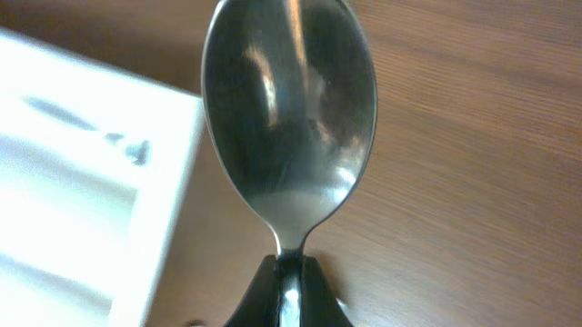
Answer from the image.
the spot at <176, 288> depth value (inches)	10.0
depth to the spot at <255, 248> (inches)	9.4
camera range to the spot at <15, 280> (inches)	11.0
